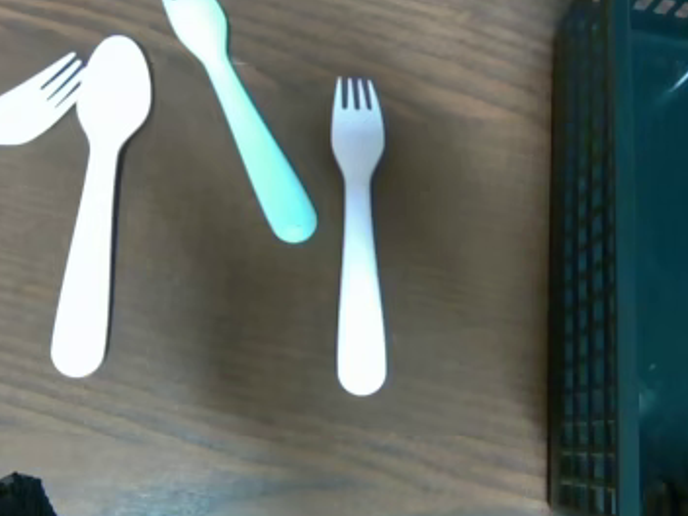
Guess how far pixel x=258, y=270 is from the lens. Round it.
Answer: That's 30 centimeters.
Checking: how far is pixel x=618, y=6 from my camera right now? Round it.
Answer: The camera is 26 centimeters from pixel x=618, y=6.
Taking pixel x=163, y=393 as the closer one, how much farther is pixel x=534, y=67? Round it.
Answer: It's 7 centimeters farther away.
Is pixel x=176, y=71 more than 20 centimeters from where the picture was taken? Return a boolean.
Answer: True
